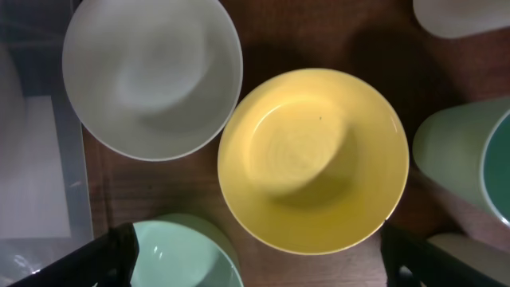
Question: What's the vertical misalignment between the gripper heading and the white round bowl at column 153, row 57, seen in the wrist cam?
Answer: Move 4.7 cm up.

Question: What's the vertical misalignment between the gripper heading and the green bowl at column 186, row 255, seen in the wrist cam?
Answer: Move 11.2 cm down.

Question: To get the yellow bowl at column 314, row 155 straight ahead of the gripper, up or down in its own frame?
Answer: Go down.

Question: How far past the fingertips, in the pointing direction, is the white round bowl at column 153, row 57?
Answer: That'd be 14.7 cm.

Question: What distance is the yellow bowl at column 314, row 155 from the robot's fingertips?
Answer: About 12.6 cm from the yellow bowl at column 314, row 155.

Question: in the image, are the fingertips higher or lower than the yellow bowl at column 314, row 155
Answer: In the image, the fingertips appear lower than the yellow bowl at column 314, row 155.

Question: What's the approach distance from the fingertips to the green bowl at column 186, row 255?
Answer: The green bowl at column 186, row 255 is 9.1 cm ahead.

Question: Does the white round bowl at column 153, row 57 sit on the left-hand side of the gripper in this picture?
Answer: yes

